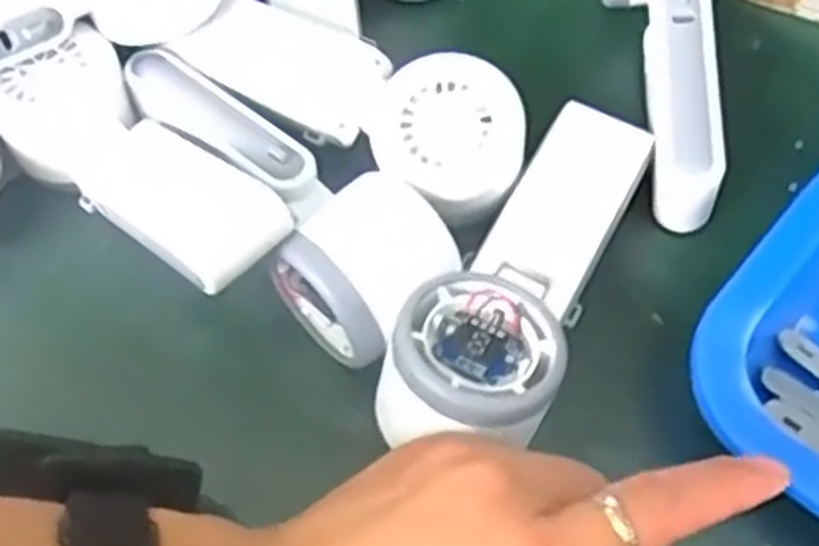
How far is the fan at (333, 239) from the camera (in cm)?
37.5
